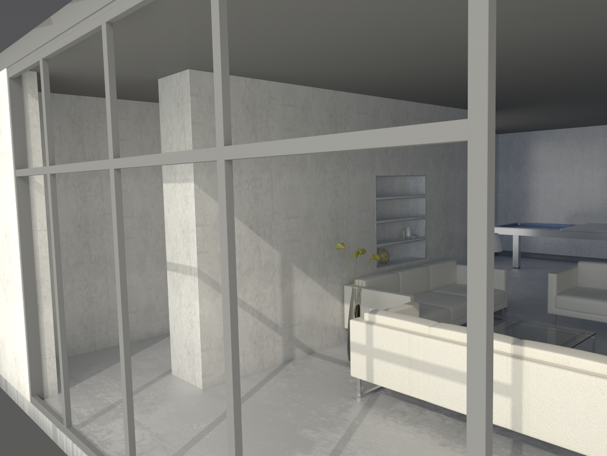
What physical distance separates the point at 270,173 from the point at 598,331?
3.83m

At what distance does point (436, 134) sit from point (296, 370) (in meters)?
3.62

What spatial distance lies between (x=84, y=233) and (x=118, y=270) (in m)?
2.72

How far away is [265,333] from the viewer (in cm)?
463

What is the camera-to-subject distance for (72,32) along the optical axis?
9.43 feet

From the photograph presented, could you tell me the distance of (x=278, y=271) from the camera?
470cm

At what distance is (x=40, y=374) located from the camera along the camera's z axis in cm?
404

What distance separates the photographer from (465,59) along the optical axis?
3884mm

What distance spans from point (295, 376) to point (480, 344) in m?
3.39

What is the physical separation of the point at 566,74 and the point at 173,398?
4235 mm

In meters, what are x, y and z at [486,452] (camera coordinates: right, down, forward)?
(0.44, 0.53, 1.25)

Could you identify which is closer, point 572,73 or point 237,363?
point 237,363

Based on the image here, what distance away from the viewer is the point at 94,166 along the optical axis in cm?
279

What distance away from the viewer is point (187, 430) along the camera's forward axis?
3.50 meters

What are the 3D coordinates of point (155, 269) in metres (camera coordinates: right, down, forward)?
(-1.59, 0.45, 5.66)

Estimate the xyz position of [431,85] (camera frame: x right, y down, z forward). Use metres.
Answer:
(1.19, -1.33, 4.91)

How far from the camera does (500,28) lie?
10.2 ft

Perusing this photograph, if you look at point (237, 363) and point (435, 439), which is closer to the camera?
point (237, 363)

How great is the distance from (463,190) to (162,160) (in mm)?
5264

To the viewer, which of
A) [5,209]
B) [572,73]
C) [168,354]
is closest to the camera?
[5,209]

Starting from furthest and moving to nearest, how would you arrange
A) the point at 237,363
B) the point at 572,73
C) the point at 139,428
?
the point at 572,73
the point at 139,428
the point at 237,363

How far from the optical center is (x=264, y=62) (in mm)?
3826
